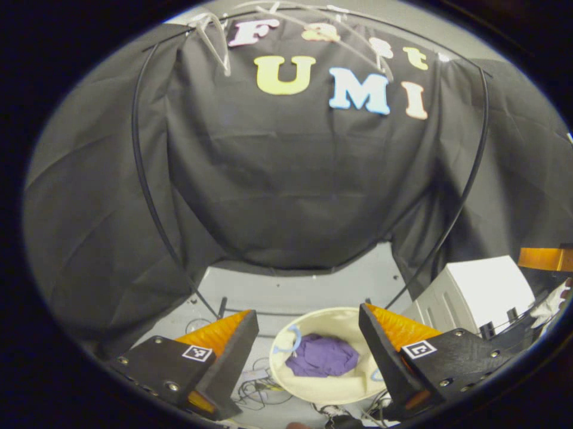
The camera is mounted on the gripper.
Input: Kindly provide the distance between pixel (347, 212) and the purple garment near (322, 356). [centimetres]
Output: Just about 88.8 centimetres.
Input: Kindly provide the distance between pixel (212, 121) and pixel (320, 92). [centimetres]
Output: Just about 58.1 centimetres.
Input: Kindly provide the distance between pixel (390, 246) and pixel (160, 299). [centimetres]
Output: Just about 165.4 centimetres.
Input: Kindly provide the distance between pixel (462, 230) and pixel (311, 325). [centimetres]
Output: Just about 99.6 centimetres.
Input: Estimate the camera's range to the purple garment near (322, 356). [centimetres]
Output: 57.7 centimetres or so.
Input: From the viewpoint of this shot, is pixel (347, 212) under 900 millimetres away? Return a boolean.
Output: False
